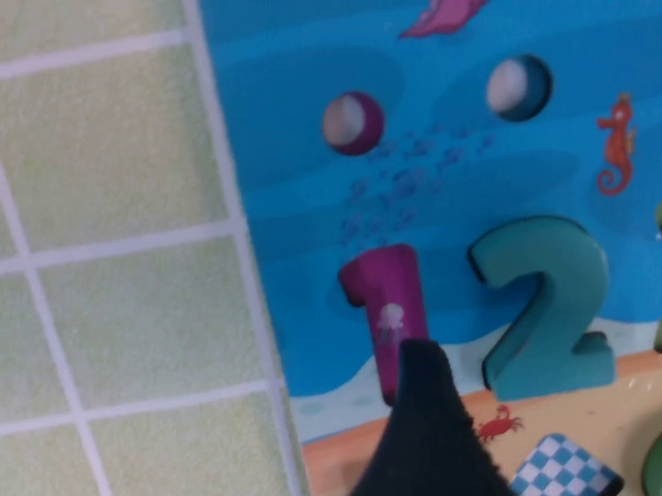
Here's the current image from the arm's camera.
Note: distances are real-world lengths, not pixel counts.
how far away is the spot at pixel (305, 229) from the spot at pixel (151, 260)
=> 1.6 in
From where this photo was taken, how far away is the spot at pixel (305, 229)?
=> 5.3 in
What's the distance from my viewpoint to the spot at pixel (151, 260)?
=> 5.8 in
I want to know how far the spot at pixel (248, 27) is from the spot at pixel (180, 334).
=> 2.9 in
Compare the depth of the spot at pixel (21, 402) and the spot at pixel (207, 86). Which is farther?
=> the spot at pixel (21, 402)
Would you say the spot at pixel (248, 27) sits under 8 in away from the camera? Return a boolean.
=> true
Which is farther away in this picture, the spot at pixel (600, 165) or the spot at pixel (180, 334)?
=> the spot at pixel (180, 334)
